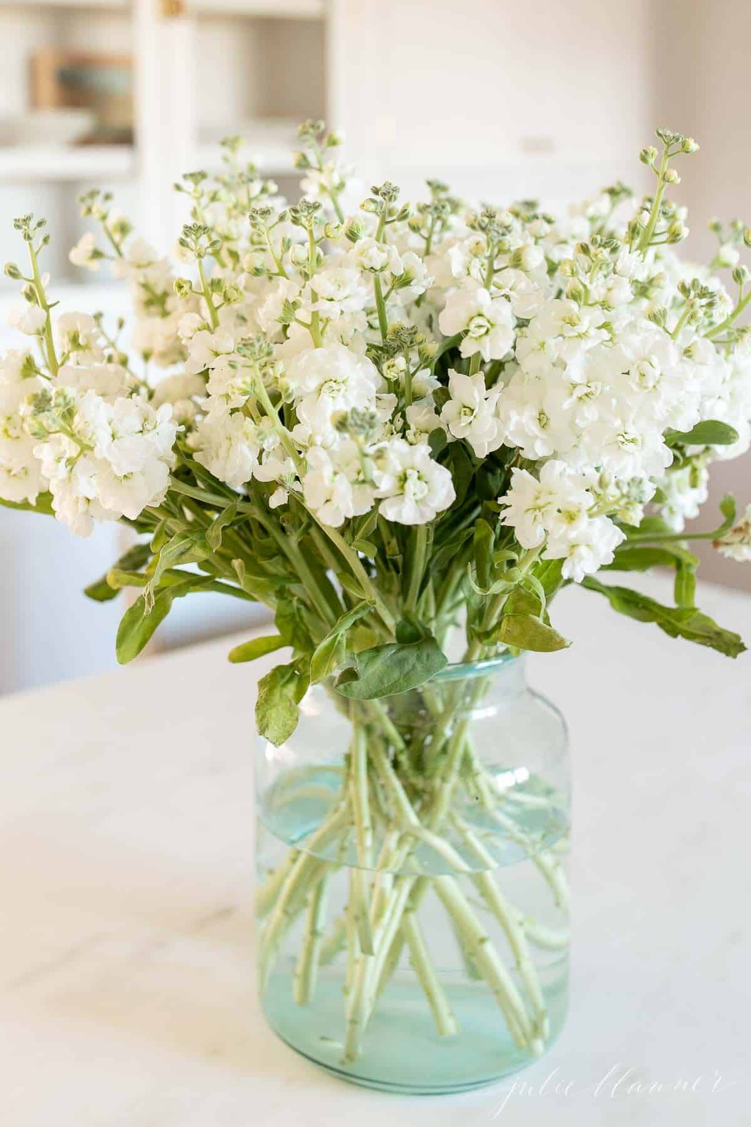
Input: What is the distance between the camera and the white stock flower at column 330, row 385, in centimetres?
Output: About 77.0 cm.
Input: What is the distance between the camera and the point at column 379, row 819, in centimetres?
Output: About 90.6 cm.
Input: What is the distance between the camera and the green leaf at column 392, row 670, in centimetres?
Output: About 82.3 cm.
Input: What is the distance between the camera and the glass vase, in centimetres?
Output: About 90.4 cm.
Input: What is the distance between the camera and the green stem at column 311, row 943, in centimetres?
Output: About 93.2 cm.
